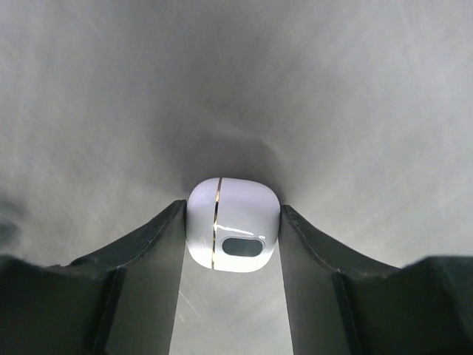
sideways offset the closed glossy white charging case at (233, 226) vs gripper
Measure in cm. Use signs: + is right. +0.1
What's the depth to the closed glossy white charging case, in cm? 13.1
